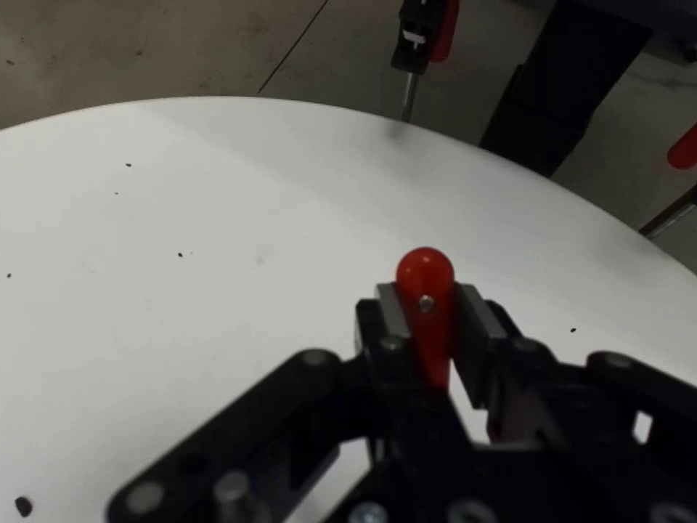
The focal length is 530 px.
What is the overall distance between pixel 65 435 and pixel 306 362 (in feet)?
0.908

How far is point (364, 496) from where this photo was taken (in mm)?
88

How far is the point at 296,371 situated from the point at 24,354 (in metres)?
0.301

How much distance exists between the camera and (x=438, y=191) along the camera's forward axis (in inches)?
14.60

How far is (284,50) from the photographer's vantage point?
1.288 meters

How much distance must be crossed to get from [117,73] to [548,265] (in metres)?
1.236

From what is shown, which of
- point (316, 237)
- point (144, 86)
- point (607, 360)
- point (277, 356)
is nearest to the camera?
point (607, 360)

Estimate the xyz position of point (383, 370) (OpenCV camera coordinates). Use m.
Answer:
(0.008, 0.024, 0.118)

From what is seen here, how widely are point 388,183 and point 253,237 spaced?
0.330ft

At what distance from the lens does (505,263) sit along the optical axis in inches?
13.98

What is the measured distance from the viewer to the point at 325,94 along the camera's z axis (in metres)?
1.246

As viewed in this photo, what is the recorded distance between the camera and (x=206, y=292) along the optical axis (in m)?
0.350

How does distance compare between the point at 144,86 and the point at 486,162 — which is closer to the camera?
the point at 486,162

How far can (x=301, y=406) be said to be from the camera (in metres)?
0.104

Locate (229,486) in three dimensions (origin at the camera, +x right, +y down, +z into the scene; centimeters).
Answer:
(-1.9, 3.6, 8.4)

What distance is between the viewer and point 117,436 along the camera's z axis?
32.2 centimetres

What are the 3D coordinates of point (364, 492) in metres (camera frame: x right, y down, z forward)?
(0.003, 0.038, 0.089)

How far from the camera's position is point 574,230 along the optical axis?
0.361 meters

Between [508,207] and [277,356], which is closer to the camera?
[277,356]

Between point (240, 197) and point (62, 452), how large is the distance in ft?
0.646

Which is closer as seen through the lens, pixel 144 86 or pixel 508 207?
pixel 508 207

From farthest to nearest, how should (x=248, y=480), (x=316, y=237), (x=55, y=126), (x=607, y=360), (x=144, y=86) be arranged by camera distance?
(x=144, y=86)
(x=55, y=126)
(x=316, y=237)
(x=607, y=360)
(x=248, y=480)

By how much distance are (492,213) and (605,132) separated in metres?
1.016
